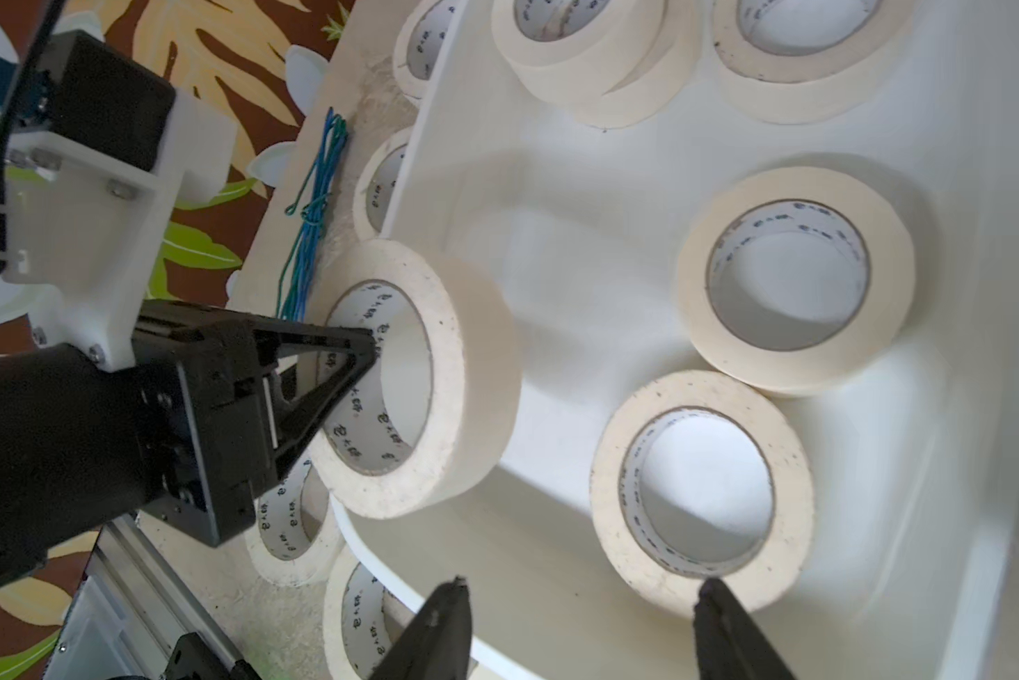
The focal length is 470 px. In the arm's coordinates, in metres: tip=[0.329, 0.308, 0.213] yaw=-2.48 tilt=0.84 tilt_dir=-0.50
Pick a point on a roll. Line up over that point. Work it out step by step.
Roll: pixel (859, 264)
Going straight down, the gripper lands at: (716, 532)
Error right in the image ~ 0.088 m
Error up in the image ~ 0.132 m
Image right, in the arm's axes = (cos(yaw), sin(yaw)) = (cos(-2.48), sin(-2.48)) = (-0.789, -0.614)
Image up, in the arm's axes = (-sin(yaw), cos(yaw)) = (0.614, -0.789)
Move = error right * image right + error up * image up = 0.088 * (-0.789, -0.614) + 0.132 * (0.614, -0.789) = (0.012, -0.158) m
Goal = tip + move = (0.329, 0.308) + (0.012, -0.158) = (0.341, 0.150) m
Length of the move = sqrt(0.012**2 + (-0.158)**2) = 0.158 m
Lined up before the move (within 0.02 m)? 0.158 >= 0.02, so no
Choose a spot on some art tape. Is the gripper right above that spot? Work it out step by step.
Art tape: pixel (576, 8)
Going straight down, the gripper lands at: (716, 532)
Error right in the image ~ -0.072 m
Error up in the image ~ 0.349 m
Image right, in the arm's axes = (cos(yaw), sin(yaw)) = (cos(-2.48), sin(-2.48)) = (-0.789, -0.614)
Image up, in the arm's axes = (-sin(yaw), cos(yaw)) = (0.614, -0.789)
Move = error right * image right + error up * image up = -0.072 * (-0.789, -0.614) + 0.349 * (0.614, -0.789) = (0.271, -0.231) m
Goal = tip + move = (0.329, 0.308) + (0.271, -0.231) = (0.600, 0.077) m
Length of the move = sqrt(0.271**2 + (-0.231)**2) = 0.356 m
Lined up (within 0.02 m)? 0.356 >= 0.02, so no
